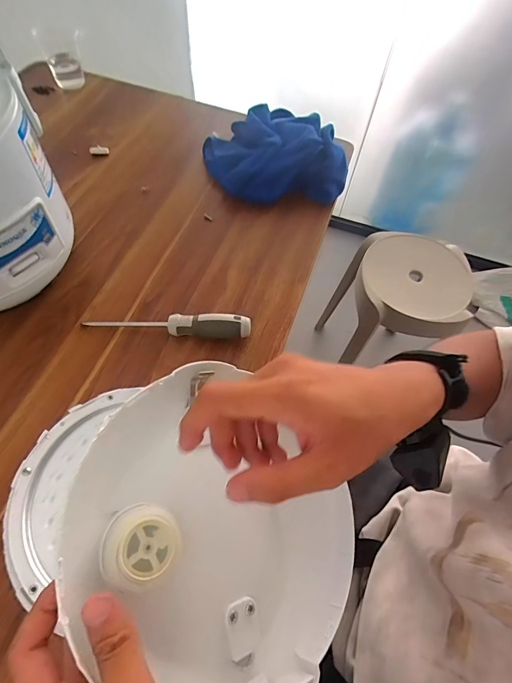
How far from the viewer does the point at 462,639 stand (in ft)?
0.816

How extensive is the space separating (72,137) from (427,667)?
0.759 meters

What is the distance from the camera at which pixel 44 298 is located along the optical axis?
417 mm

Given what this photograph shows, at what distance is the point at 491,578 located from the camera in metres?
0.222

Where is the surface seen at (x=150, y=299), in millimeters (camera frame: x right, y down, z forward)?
(-125, -49, 437)

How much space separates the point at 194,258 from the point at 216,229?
2.24 inches

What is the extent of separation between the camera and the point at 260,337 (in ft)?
1.367

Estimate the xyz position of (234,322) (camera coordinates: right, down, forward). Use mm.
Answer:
(-23, -21, 394)

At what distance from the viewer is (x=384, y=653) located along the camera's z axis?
0.285 meters

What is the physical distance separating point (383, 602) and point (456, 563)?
10.6 cm

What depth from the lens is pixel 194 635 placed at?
0.755 ft

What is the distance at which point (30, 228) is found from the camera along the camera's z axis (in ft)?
1.158

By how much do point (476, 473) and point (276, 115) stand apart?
54.1 centimetres

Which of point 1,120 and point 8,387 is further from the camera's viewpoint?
point 8,387

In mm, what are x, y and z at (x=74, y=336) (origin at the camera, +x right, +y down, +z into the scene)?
(-197, -5, 402)

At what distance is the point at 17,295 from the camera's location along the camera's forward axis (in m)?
0.381

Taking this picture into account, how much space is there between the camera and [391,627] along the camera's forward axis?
299 mm

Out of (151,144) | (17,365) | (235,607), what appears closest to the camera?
(235,607)

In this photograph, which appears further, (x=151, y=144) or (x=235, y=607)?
(x=151, y=144)

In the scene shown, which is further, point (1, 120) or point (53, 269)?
point (53, 269)

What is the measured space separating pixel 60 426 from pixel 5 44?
0.695 metres

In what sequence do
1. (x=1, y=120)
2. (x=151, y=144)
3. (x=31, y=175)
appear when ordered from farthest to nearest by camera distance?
(x=151, y=144), (x=31, y=175), (x=1, y=120)

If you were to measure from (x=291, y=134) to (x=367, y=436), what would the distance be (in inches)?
18.32
